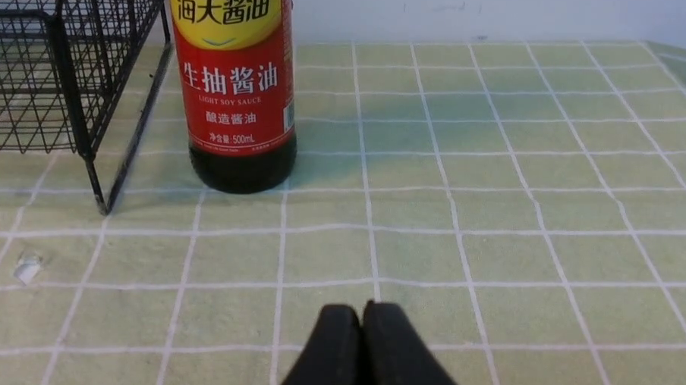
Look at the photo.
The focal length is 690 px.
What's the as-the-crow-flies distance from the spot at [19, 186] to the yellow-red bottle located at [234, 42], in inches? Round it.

around 7 inches

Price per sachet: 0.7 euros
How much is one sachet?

0.7 euros

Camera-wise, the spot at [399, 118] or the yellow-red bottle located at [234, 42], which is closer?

the yellow-red bottle located at [234, 42]

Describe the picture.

A soy sauce bottle stands on a pale tiled surface beside a black wire mesh rack or basket, with the dark tips of a gripper at the bottom edge.

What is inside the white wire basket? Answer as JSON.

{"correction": "the wire mesh object is black, not white", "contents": "nothing visible in the part shown"}

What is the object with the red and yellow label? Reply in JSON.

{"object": "bottle of light soy sauce"}

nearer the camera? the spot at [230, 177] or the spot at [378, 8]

the spot at [230, 177]

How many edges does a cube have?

12 edges

